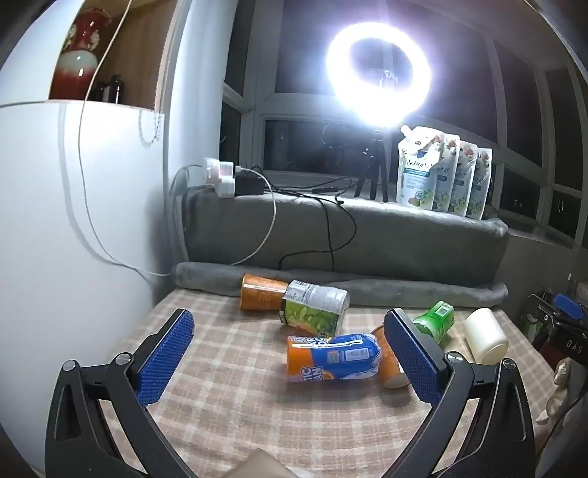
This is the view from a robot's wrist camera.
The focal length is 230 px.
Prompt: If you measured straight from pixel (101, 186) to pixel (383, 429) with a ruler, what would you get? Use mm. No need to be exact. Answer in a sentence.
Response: In the real scene, pixel (101, 186) and pixel (383, 429) are separated by 532 millimeters, point to point.

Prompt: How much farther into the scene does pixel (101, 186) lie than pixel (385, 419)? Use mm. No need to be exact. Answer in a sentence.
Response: Compared with pixel (385, 419), pixel (101, 186) is farther from the lens by 68 millimeters.

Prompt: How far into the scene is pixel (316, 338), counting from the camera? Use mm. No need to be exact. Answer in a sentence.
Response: The range from the camera to pixel (316, 338) is 273 millimeters.

